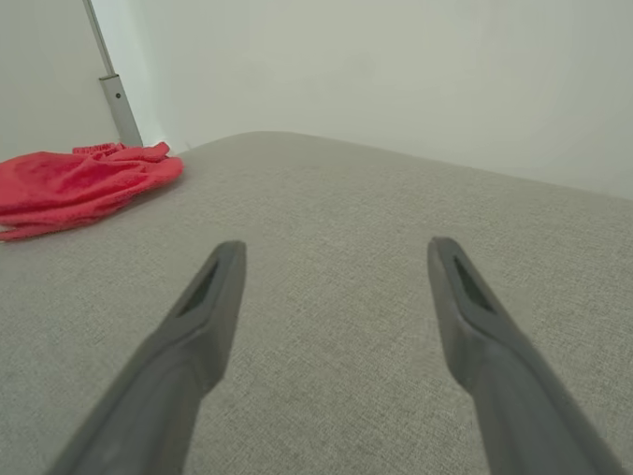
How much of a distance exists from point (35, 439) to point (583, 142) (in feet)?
1.806

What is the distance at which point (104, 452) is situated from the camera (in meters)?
0.063

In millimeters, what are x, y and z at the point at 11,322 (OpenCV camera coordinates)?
(-216, 60, 340)

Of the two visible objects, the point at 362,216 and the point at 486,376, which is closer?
the point at 486,376

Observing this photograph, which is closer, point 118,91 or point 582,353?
point 582,353

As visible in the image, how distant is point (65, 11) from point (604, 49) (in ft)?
3.441

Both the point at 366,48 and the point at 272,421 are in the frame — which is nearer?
the point at 272,421

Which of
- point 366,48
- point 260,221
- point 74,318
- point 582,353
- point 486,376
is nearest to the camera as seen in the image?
point 486,376

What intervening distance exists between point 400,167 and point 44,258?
1.066 ft

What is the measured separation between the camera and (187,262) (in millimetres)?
344

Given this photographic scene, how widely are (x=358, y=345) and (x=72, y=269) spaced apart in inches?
10.08

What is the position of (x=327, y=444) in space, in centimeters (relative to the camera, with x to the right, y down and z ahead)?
(0.5, 9.0, 19.9)

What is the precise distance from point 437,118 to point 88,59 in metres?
0.849

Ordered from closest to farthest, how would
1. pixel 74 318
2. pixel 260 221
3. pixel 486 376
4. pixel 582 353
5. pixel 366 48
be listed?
1. pixel 486 376
2. pixel 582 353
3. pixel 74 318
4. pixel 260 221
5. pixel 366 48

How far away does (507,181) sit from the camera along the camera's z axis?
0.378 m

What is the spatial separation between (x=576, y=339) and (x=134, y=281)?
11.27 inches

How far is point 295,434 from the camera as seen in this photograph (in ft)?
0.676

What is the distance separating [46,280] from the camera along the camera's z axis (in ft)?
1.231

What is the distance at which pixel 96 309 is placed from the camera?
323 mm

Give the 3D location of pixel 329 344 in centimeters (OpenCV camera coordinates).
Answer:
(0.7, 5.7, 24.4)

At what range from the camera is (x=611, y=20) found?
426mm

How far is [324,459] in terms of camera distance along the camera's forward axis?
0.193 m

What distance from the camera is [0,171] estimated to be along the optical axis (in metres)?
0.443
